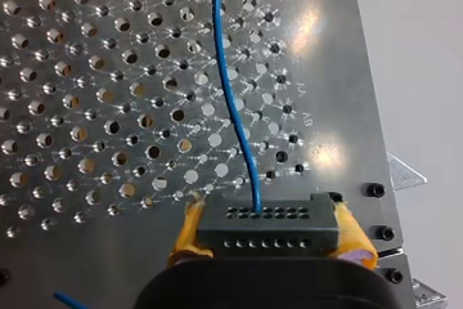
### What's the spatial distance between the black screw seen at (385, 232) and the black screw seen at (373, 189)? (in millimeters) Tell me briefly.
Roughly 30 millimeters.

